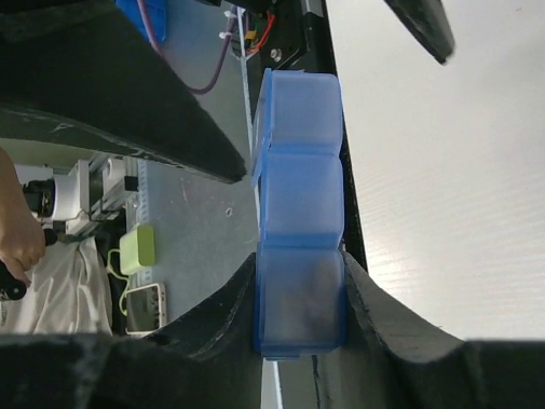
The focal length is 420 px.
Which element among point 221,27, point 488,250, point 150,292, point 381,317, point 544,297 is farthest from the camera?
point 150,292

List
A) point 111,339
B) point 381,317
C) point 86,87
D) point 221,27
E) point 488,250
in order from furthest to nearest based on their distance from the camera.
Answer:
point 221,27
point 488,250
point 86,87
point 381,317
point 111,339

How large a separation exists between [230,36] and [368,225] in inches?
13.66

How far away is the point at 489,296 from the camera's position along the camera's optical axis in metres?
0.275

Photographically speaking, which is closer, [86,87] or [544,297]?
[86,87]

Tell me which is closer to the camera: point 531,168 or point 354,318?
point 354,318

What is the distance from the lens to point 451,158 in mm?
304

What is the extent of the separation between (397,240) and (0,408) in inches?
13.07

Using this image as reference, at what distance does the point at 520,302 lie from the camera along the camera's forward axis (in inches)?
10.16

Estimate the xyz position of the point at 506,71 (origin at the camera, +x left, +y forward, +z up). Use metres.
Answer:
(-0.159, 0.275, 0.090)

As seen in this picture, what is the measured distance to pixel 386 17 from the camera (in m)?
0.362

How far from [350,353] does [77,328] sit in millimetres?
1108

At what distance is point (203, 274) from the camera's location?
60.1 centimetres

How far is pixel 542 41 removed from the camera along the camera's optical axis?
0.844 feet

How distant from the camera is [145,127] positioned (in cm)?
13.8

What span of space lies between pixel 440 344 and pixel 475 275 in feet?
0.806

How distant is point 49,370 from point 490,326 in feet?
0.980

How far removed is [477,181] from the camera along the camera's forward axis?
287mm

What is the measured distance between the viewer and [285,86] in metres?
0.129

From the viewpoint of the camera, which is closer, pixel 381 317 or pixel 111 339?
pixel 111 339

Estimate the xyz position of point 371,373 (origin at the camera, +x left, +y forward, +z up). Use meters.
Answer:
(-0.016, 0.065, -0.027)

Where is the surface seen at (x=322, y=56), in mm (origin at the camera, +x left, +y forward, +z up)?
(-51, 429, 150)

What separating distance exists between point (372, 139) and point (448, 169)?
8.1cm
